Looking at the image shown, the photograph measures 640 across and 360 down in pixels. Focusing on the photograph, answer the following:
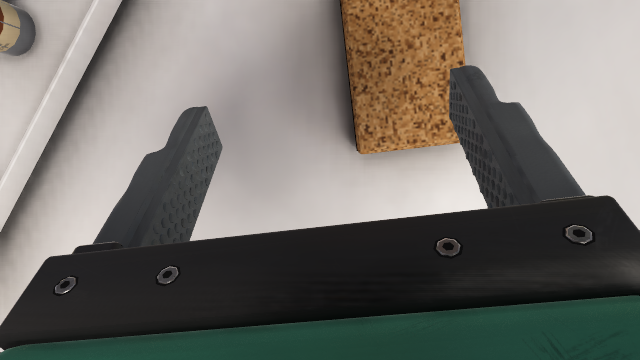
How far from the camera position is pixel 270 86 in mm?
265

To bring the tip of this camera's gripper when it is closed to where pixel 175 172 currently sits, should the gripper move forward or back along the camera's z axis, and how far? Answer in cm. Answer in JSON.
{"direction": "back", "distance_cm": 3.3}

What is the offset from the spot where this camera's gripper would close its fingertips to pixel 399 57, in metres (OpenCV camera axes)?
(0.039, -0.039, 0.064)

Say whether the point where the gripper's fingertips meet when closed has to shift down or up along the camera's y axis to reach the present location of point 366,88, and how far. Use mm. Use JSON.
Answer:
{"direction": "up", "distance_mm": 23}

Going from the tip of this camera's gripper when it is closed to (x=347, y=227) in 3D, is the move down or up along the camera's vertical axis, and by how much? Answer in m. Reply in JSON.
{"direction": "down", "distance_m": 0.036}

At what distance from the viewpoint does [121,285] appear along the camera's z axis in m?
0.078

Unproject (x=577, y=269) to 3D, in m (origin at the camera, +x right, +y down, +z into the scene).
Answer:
(0.039, 0.014, 0.064)

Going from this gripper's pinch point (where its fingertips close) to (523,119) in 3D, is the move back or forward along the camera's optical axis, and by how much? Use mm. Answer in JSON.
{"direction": "back", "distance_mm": 45}

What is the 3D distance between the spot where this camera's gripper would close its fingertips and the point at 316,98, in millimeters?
103

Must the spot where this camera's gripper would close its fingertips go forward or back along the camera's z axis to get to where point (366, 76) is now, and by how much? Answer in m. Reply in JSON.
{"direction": "forward", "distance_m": 0.067}

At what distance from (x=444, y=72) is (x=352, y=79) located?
0.160 ft

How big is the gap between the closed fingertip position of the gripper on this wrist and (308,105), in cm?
10.3

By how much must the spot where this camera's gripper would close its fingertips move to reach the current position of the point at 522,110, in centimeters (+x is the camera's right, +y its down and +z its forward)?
(5.5, 0.7, -4.1)

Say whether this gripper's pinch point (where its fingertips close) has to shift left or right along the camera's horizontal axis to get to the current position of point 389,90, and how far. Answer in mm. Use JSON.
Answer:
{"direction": "right", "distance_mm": 34}

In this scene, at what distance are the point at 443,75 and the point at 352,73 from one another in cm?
4.8

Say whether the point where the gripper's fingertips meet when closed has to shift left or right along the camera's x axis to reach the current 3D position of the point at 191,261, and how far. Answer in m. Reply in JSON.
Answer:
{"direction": "left", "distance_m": 0.027}

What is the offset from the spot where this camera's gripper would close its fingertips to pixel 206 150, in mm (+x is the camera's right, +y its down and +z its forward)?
(-45, 16, -8)

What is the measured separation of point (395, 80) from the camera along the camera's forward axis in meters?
0.228

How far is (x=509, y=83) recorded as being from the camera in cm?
24.8

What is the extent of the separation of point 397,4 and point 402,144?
74 mm
